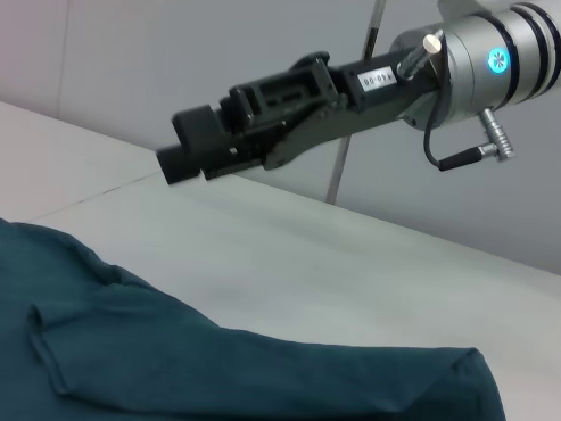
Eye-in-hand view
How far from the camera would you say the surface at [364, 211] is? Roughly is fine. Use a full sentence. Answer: The depth of the surface at [364, 211] is 80 cm.
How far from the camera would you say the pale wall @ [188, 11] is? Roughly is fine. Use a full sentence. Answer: The depth of the pale wall @ [188, 11] is 81 cm.
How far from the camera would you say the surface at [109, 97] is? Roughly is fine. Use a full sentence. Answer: The depth of the surface at [109, 97] is 87 cm.
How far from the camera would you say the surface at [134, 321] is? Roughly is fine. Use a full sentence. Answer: The depth of the surface at [134, 321] is 44 cm.
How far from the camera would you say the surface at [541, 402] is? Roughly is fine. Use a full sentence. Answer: The depth of the surface at [541, 402] is 48 cm.
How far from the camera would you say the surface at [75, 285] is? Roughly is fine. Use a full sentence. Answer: The depth of the surface at [75, 285] is 48 cm.
